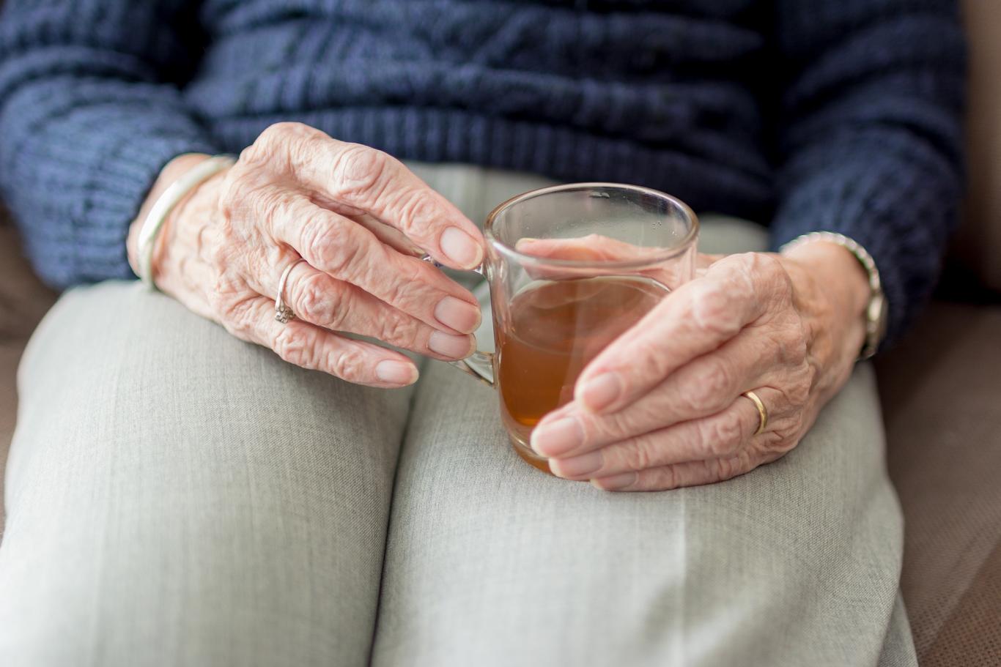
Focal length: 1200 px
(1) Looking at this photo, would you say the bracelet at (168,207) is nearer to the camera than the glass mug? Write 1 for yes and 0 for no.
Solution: 0
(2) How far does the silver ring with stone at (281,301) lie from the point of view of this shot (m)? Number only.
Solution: 0.447
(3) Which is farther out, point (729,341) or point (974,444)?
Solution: point (974,444)
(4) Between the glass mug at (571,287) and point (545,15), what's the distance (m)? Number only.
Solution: 0.200
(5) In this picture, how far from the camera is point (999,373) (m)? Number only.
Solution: 0.574
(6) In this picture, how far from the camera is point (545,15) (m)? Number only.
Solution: 0.547
